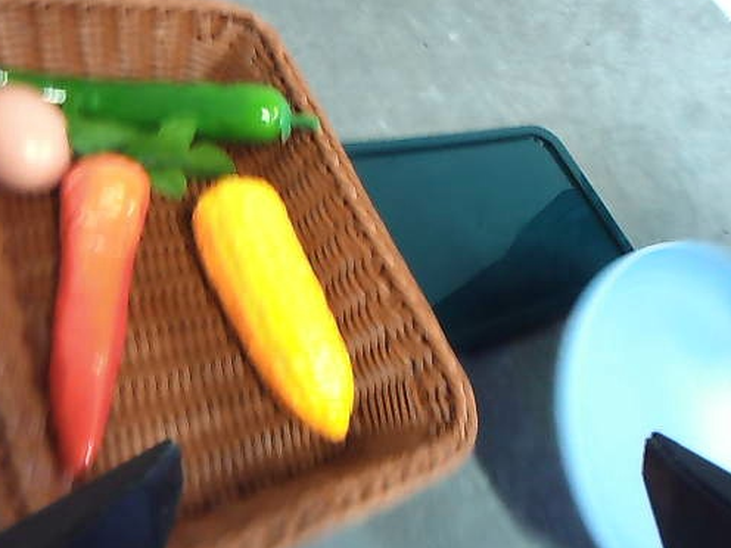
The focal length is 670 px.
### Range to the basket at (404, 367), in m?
0.337 m

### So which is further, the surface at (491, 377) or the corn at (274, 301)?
the surface at (491, 377)

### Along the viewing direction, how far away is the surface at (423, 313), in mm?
338 mm

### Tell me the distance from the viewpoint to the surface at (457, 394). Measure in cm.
32.0 cm

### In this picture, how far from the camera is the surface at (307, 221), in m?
0.378 m

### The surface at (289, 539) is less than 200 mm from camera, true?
no

